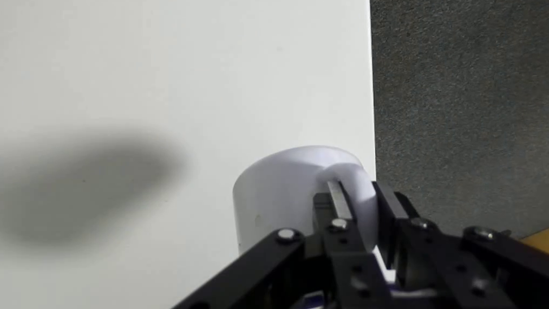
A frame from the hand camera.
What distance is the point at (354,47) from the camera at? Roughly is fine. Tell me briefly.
From the viewpoint of this photo, the point at (354,47) is 30cm away.
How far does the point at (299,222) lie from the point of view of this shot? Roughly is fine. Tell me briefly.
The depth of the point at (299,222) is 17cm.
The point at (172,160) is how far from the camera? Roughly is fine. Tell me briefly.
Relative to the camera, the point at (172,160) sits at a depth of 33cm.
